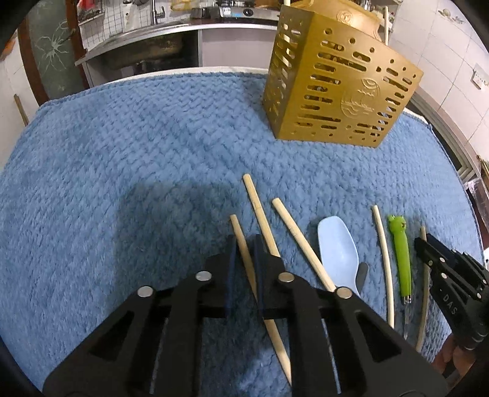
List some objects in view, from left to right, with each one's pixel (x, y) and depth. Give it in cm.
1. gold utensil basket: [329, 80]; 12.4 cm
2. light blue spoon: [339, 257]; 11.9 cm

